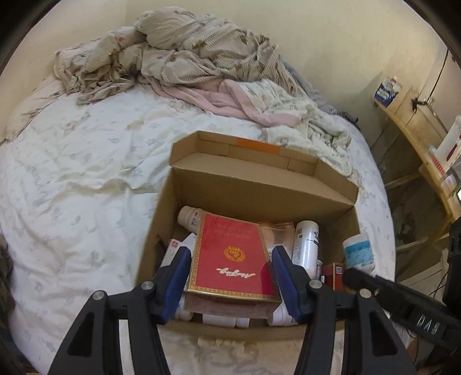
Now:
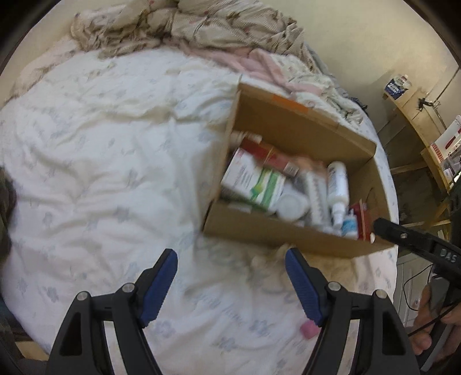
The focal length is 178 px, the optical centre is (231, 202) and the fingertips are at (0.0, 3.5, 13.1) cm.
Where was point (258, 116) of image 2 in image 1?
[201, 187]
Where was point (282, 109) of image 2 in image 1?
[223, 179]
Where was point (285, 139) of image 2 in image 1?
[240, 206]
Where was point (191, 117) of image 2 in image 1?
[145, 186]
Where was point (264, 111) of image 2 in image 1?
[205, 183]
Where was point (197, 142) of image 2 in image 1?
[146, 220]
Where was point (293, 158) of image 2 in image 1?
[251, 226]
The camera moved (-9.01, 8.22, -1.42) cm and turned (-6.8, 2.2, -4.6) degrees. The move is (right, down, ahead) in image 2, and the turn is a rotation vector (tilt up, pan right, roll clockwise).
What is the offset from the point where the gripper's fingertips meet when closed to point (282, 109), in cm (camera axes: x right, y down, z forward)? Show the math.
Match in image 1: (223, 179)
Lens distortion: too large to triangulate
Estimated depth ≈ 23.3 cm
Right of the camera ≈ 7.5 cm
Down from the camera ≈ -13.9 cm
Offset = (right, down, depth) - fingertips = (7.5, -13.9, 23.3) - (0.0, 3.5, 13.1) = (7.5, -17.4, 10.2) cm
Between the fingers? no
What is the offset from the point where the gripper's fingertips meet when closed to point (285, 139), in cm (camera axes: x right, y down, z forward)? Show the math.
Match in image 1: (240, 206)
Lens distortion: too large to triangulate
Estimated depth ≈ 28.0 cm
Right of the camera ≈ 9.2 cm
Down from the camera ≈ -10.8 cm
Offset = (right, down, depth) - fingertips = (9.2, -10.8, 28.0) - (0.0, 3.5, 13.1) = (9.2, -14.3, 14.9) cm
Between the fingers? no
